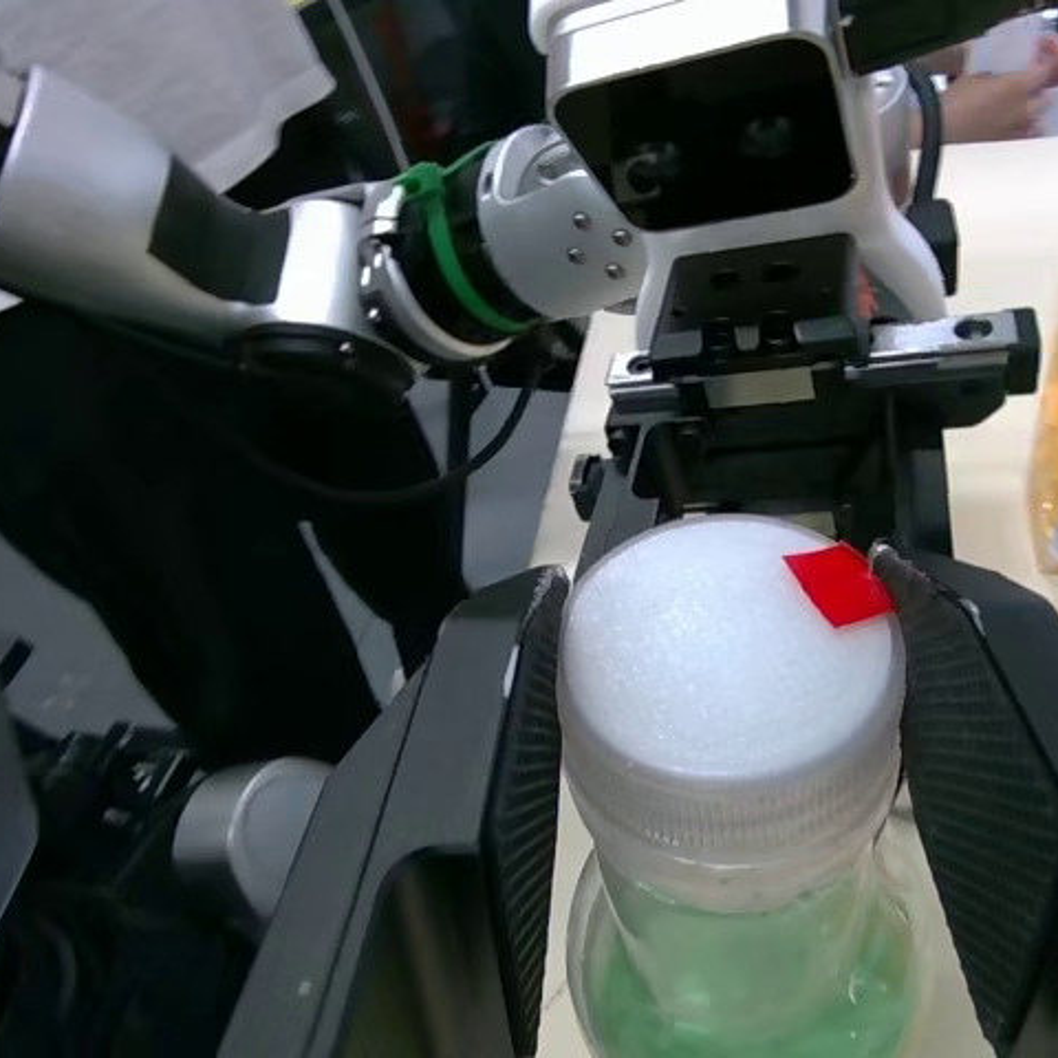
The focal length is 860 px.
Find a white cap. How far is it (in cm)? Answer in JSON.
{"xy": [730, 721], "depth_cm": 8.1}
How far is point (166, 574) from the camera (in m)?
0.669
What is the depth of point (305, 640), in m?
0.794
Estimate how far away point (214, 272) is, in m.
0.288
